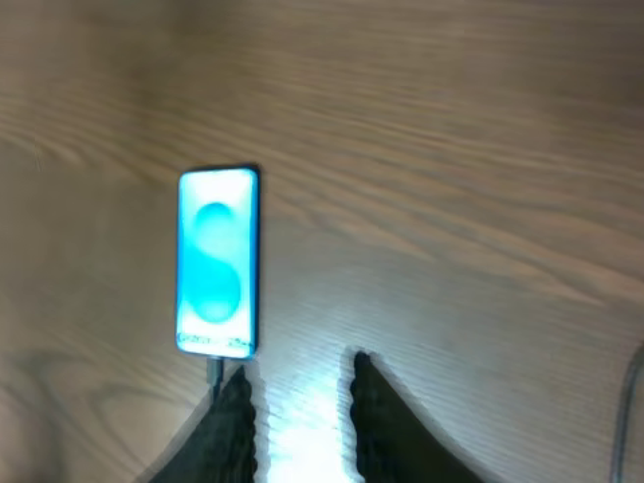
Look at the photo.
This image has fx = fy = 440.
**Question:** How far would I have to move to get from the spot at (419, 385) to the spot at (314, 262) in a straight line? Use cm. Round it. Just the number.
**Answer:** 12

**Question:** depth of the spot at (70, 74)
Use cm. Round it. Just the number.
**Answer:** 43

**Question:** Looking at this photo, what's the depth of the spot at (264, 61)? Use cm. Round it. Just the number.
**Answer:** 36

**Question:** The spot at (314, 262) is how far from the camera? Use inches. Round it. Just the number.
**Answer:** 14

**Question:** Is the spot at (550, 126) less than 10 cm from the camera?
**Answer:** no

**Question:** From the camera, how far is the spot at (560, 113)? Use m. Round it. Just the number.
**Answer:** 0.30

